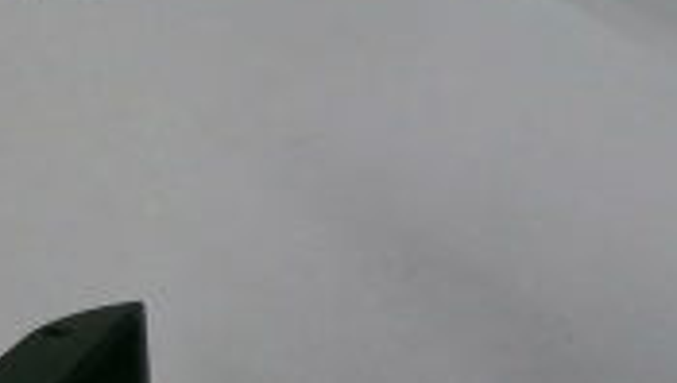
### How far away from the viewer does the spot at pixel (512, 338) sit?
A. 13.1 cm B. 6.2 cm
A

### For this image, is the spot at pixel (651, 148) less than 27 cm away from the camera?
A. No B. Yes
B

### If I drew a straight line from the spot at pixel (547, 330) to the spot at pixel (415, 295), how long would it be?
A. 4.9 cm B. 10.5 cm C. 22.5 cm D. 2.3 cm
D

